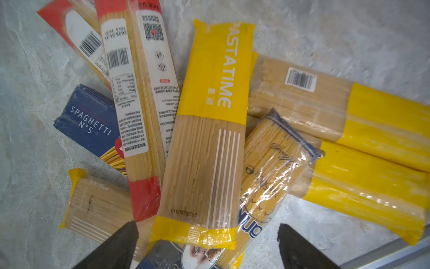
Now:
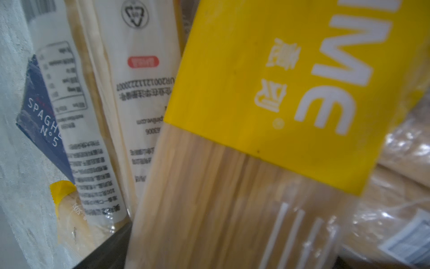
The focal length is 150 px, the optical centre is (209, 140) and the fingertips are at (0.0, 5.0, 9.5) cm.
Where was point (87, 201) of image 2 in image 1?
[130, 141]
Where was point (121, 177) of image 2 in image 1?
[150, 126]
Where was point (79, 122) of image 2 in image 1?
[132, 103]
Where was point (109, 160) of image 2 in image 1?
[142, 120]
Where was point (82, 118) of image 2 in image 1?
[134, 101]
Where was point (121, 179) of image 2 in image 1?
[149, 127]
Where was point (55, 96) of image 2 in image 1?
[122, 93]
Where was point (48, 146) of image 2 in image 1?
[83, 133]
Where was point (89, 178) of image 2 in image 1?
[133, 128]
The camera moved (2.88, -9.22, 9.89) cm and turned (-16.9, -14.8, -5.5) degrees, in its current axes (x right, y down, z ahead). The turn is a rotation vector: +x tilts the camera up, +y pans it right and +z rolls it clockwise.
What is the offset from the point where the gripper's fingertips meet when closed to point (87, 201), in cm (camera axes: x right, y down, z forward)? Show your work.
In image 1: (130, 141)
Lens distortion: small
Without the rotation = (130, 141) rotated by (16.9, 14.8, 5.5) degrees = (174, 92)
Shift in y = 92 - 201 = -109 px
Pixels from centre = 92 - 140 = -48 px
Depth = (focal length * move down - pixels from centre * move ahead) / shift = (150 * (-9.22) - (-48) * 9.89) / (-109) = (-1383 - (-474.72)) / (-109) = -908.28 / (-109) = 8.3 cm
Right of the camera: about -6.8 cm
Down from the camera: about 3.2 cm
From the fingertips = (right, down, depth) - fingertips = (-6.8, 3.2, 8.3) - (0.0, 5.0, 9.5) = (-6.8, -1.8, -1.2) cm
Is that point where the fingertips would close? no
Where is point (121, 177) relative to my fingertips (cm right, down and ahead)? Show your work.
In image 1: (150, 126)
Lens distortion: small
Without the rotation = (150, 126) rotated by (16.9, 14.8, 5.5) degrees = (193, 77)
Shift in y = 77 - 177 = -100 px
Pixels from centre = 77 - 140 = -63 px
Depth = (focal length * move down - pixels from centre * move ahead) / shift = (150 * (-9.22) - (-63) * 9.89) / (-100) = (-1383 - (-623.07)) / (-100) = -759.93 / (-100) = 7.6 cm
Right of the camera = (x - centre x) * depth / focal length = (121 - 209) * 7.6 / 150 = -4.5 cm
Down from the camera = (y - centre y) * depth / focal length = (177 - 140) * 7.6 / 150 = 1.9 cm
From the fingertips = (right, down, depth) - fingertips = (-4.5, 1.9, 7.6) - (0.0, 5.0, 9.5) = (-4.5, -3.1, -1.9) cm
Is that point where the fingertips would close? no
